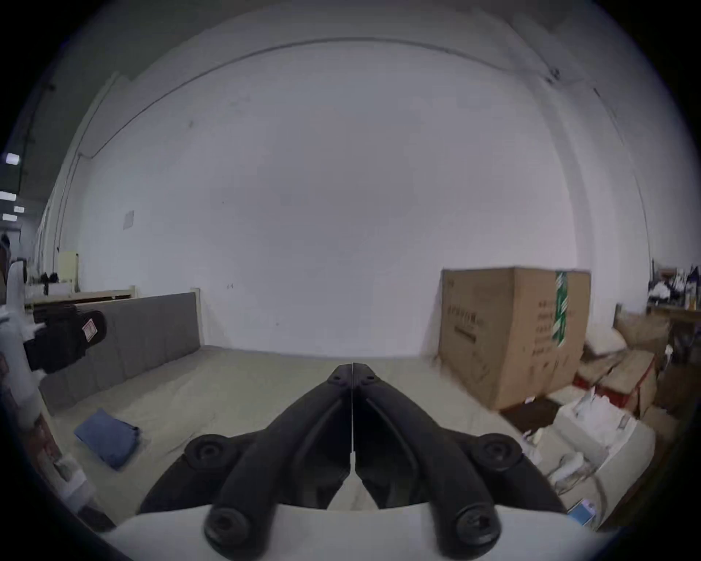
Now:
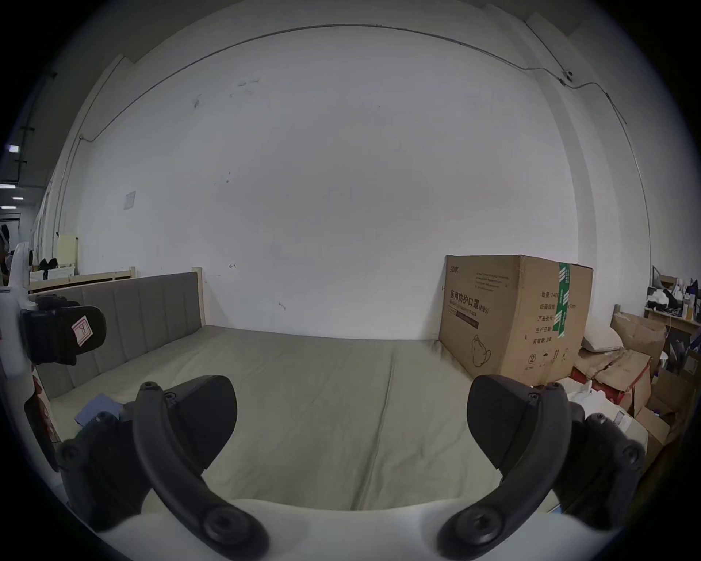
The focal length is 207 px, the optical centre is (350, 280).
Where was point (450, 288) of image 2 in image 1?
[447, 303]
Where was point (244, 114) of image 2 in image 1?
[238, 135]
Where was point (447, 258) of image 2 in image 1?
[443, 272]
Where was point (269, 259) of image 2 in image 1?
[266, 279]
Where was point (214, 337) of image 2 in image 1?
[213, 357]
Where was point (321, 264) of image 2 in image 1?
[317, 283]
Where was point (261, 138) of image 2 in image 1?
[256, 159]
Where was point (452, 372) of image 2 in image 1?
[451, 388]
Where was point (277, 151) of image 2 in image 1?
[271, 171]
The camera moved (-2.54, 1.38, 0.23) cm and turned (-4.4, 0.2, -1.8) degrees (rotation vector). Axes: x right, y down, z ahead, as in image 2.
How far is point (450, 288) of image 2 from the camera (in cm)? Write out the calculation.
In image 1: (447, 303)
Lens distortion: too large to triangulate
Depth by eye ≈ 103.5 cm
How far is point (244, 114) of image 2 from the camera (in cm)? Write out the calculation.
In image 1: (238, 135)
Lens distortion: too large to triangulate
Depth by eye ≈ 102.2 cm
